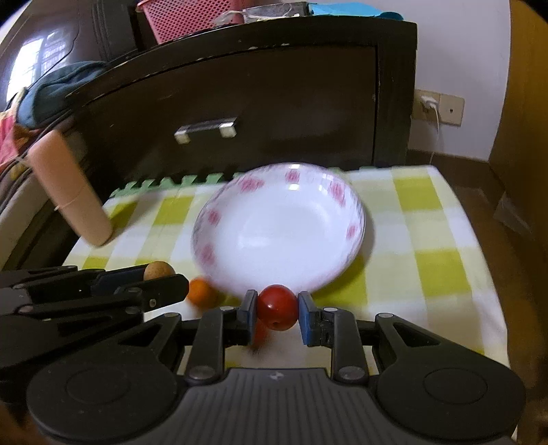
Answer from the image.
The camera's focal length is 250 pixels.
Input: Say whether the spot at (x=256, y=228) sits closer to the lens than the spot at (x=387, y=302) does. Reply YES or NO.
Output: NO
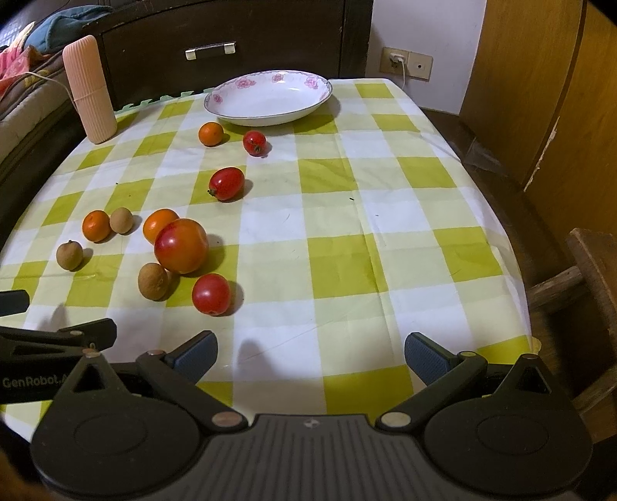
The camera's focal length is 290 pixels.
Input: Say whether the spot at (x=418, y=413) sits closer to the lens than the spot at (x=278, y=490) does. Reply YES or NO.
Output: NO
